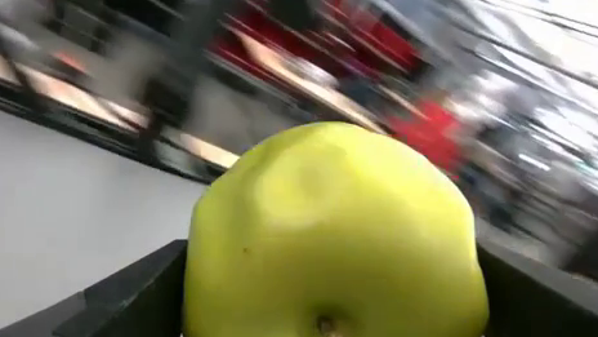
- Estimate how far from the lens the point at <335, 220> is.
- Roughly 7.5 cm.
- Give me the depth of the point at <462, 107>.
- Roughly 317.2 cm.
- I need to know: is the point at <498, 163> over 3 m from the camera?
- Yes.
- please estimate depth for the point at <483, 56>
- Roughly 443.5 cm.
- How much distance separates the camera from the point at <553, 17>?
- Roughly 411.5 cm.
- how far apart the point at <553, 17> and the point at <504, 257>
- Roughly 491.2 cm.
